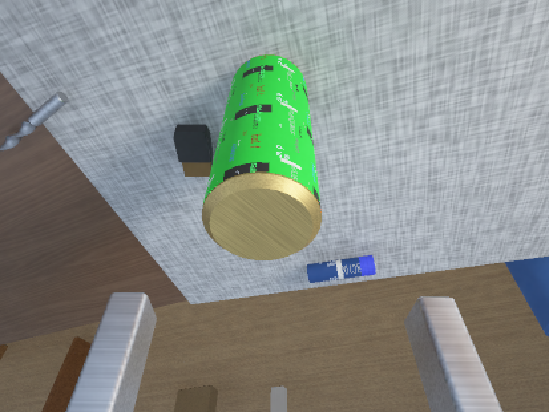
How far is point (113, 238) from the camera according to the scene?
356 mm

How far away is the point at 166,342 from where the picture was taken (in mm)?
2325

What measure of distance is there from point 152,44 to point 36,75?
8.8 centimetres

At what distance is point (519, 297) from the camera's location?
1.886 metres

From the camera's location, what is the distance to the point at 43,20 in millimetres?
220

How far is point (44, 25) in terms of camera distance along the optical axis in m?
0.221

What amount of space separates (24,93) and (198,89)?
128 millimetres

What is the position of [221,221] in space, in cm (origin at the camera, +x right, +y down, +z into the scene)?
(-2.3, 0.7, 14.7)

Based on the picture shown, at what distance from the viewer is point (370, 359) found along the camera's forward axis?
8.056 feet

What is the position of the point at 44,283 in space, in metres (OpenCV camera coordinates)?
(-0.288, 0.098, 0.414)

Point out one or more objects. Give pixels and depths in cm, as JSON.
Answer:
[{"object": "plug", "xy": [194, 149], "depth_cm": 26.6}, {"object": "battery", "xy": [340, 269], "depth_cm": 35.8}, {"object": "can", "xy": [265, 165], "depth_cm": 13.9}]

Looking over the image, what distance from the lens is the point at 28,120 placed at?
0.259 metres

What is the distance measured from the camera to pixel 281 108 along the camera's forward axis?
0.177 metres

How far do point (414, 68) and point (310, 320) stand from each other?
2032 millimetres
